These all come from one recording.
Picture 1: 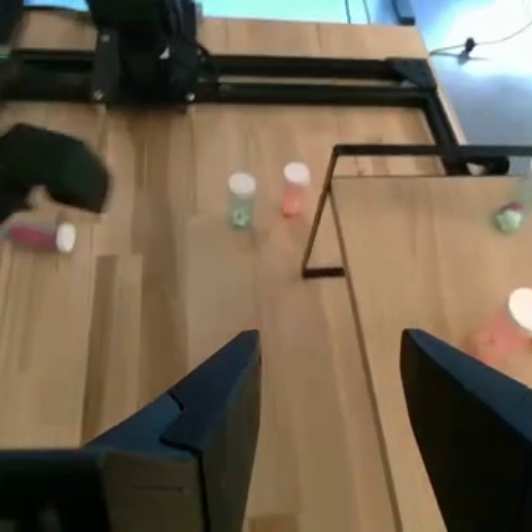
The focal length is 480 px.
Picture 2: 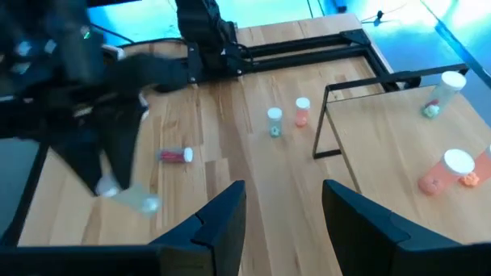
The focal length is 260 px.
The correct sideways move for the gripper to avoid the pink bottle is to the left.
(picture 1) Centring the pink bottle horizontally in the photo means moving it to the left.
